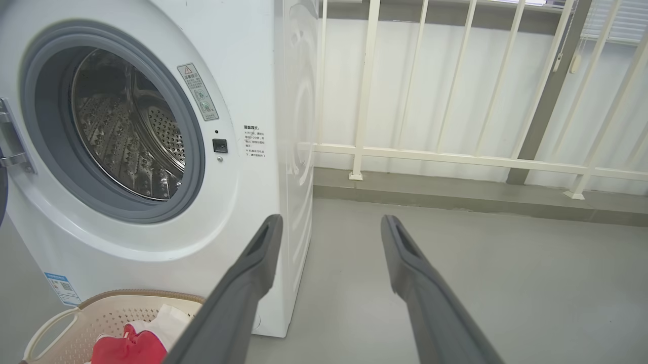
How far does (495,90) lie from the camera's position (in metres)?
1.101

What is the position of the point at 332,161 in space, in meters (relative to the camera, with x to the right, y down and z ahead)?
(0.058, -0.226, 1.424)

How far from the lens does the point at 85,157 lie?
514 millimetres

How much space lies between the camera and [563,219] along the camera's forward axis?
3.916 ft

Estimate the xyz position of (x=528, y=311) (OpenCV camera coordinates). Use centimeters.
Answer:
(60.3, 32.4, 70.0)

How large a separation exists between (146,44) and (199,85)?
8.9 centimetres

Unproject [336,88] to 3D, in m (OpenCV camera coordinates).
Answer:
(0.073, -0.576, 1.269)

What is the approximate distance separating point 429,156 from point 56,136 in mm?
1367

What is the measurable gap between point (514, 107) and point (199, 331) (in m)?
1.688

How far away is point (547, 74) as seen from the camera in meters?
1.072

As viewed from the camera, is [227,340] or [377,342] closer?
[227,340]

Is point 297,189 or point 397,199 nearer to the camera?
point 297,189

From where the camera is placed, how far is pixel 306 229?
810mm

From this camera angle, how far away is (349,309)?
2.274ft

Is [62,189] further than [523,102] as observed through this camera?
No

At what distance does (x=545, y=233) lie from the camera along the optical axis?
1074mm

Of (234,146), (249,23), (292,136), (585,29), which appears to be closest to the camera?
(249,23)

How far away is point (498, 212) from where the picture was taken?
122.3 cm

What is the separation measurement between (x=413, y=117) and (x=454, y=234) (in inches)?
25.48

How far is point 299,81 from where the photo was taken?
47.4cm

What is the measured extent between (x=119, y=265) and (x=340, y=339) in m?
0.530

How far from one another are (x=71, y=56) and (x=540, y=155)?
1898 millimetres

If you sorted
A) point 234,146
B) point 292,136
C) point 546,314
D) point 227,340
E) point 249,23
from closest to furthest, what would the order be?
point 227,340 → point 249,23 → point 234,146 → point 292,136 → point 546,314
